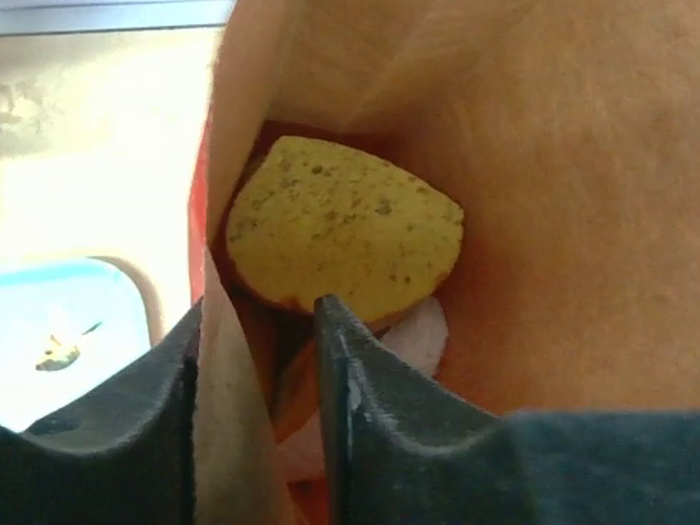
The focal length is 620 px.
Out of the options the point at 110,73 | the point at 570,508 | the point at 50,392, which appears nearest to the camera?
the point at 570,508

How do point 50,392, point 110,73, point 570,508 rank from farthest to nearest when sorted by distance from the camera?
point 110,73
point 50,392
point 570,508

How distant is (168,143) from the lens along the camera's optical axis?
46.4 cm

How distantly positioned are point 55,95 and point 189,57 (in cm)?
10.9

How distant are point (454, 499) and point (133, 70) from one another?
0.484 meters

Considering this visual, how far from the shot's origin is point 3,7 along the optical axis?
439 mm

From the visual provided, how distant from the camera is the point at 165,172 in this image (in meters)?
0.462

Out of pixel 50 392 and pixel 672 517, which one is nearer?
pixel 672 517

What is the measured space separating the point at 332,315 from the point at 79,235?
373 millimetres

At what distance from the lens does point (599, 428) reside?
3.6cm

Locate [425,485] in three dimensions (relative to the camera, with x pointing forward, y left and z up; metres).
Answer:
(0.049, -0.006, -0.017)

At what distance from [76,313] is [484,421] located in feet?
1.362

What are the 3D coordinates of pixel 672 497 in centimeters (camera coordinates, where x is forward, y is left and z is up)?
(3.4, -1.6, -1.2)

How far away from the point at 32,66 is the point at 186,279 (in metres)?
0.205

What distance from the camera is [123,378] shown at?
90 millimetres

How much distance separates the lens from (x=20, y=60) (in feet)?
1.456

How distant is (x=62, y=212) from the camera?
1.441 ft

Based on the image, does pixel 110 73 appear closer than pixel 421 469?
No

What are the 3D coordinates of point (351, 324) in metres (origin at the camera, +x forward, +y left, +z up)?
(0.121, 0.000, -0.012)

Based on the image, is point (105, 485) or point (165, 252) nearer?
point (105, 485)

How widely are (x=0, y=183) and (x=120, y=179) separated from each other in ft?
0.291

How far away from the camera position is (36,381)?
0.420 meters

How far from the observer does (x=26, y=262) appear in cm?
42.8
